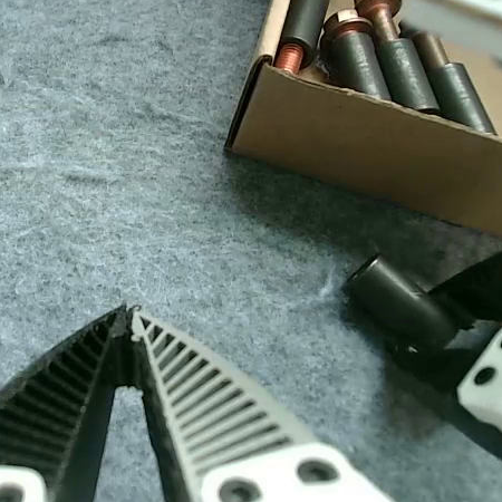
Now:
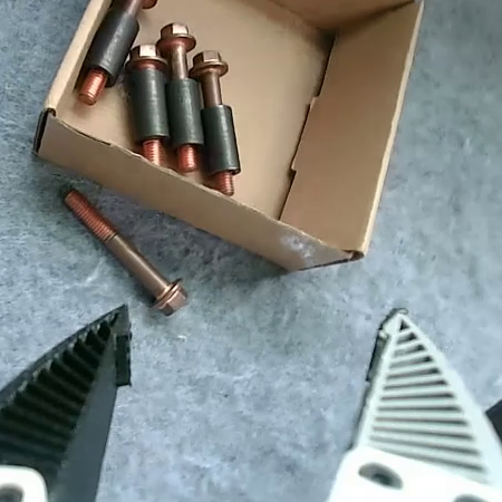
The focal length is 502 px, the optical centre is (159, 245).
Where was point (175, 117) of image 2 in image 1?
[396, 84]
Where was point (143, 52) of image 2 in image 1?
[343, 18]
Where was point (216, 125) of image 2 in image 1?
[450, 87]
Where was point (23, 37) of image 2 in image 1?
[198, 34]
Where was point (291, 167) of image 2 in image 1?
out of view
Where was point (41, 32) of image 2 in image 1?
[217, 27]
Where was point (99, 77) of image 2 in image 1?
[294, 53]
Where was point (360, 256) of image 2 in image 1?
out of view
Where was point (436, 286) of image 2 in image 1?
out of view
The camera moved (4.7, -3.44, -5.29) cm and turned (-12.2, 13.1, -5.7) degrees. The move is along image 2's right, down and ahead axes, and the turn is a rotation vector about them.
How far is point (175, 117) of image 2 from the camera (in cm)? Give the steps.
In image 1: (396, 84)
Lens distortion: small
With the camera's turn undone = (396, 84) rotated by (12.2, -13.1, 5.7) degrees = (301, -5)
Disparity in x = 301 − 175 = 126 px
Pixels from centre = 301 − 159 = 142 px
Depth = (focal length × move right − pixels from centre × move ahead) / disparity = (502 × 4.7 − 142 × (-5.29)) / 126 = (2359.4 − (-751.18)) / 126 = 3110.58 / 126 = 24.7 cm
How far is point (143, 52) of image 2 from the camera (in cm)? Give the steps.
In image 1: (343, 18)
Lens distortion: small
With the camera's turn undone = (343, 18) rotated by (12.2, -13.1, 5.7) degrees = (263, -90)
Disparity in y = -90 − 52 = -142 px
Pixels from centre = -90 − 245 = -335 px
Depth = (focal length × move down − pixels from centre × move ahead) / disparity = (502 × (-3.44) − (-335) × (-5.29)) / (-142) = (-1726.88 − 1772.15) / (-142) = -3499.03 / (-142) = 24.6 cm
